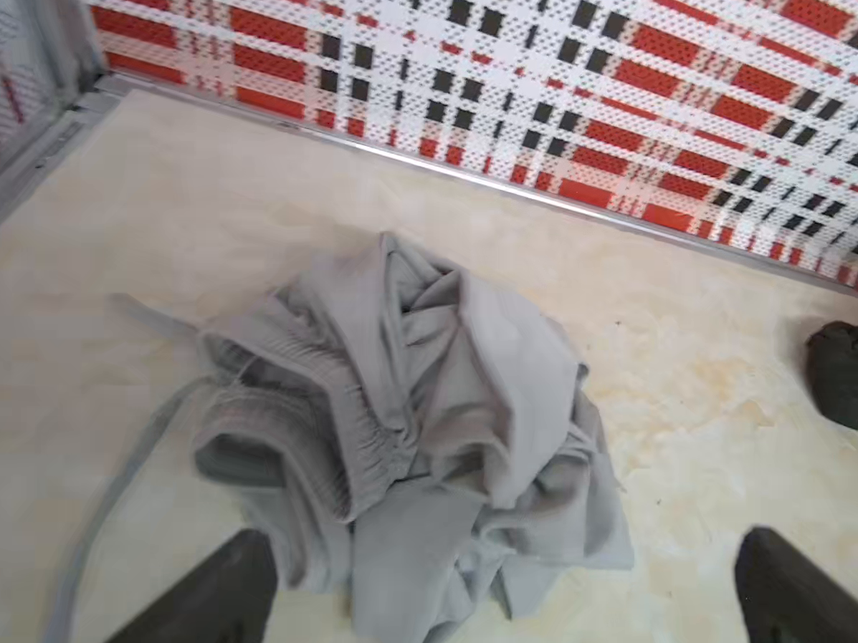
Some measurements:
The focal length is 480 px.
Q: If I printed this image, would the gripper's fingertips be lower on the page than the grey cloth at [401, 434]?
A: Yes.
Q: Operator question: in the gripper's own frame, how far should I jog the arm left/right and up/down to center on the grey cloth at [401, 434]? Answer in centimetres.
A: Left by 5.0 cm, down by 9.2 cm.
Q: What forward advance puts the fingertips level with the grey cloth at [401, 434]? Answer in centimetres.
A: Approximately 13.1 cm.
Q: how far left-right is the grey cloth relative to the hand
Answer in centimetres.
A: Left by 5.0 cm.
